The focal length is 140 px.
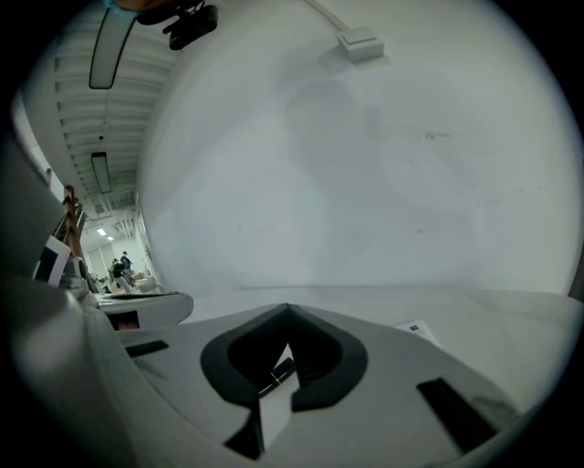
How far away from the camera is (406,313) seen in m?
0.186

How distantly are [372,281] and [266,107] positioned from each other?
1.753 feet

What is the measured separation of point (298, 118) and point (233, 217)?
36.3cm

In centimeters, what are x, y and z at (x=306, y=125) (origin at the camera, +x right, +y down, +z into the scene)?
(3.4, -25.4, 27.3)

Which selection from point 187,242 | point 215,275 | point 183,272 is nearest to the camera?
point 215,275

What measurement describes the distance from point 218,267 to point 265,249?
1.042 ft

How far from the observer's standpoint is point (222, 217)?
1.599 feet

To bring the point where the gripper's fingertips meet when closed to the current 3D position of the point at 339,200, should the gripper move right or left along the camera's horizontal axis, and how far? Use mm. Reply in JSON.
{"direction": "right", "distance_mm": 114}

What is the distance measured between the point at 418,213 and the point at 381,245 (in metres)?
0.101

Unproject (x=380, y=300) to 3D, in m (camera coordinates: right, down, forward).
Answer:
(0.187, 0.140, 0.245)

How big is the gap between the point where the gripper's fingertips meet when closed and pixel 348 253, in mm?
245

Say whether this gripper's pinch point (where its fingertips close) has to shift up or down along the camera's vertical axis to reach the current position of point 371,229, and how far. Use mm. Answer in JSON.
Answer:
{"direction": "up", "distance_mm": 62}

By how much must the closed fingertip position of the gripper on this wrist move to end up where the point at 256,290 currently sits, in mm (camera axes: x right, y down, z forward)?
(-108, 134, 324)

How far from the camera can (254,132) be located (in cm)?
34.0

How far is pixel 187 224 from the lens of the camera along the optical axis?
662mm

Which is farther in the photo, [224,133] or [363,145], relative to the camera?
[224,133]

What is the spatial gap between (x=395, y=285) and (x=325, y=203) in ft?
0.839

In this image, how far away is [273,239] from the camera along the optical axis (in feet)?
1.318

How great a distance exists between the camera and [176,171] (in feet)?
2.041

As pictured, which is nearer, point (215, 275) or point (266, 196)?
point (266, 196)

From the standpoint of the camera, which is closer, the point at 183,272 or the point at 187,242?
the point at 187,242

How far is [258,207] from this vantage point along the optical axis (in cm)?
39.9

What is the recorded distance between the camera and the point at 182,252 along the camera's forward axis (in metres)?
0.797

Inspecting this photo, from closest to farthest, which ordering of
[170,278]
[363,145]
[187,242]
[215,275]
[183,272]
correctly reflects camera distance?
[363,145], [215,275], [187,242], [183,272], [170,278]

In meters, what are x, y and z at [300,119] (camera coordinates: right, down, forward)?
(0.022, -0.275, 0.274)

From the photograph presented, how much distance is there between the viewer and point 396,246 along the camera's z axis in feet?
0.824

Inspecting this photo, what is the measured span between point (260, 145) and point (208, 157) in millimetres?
275
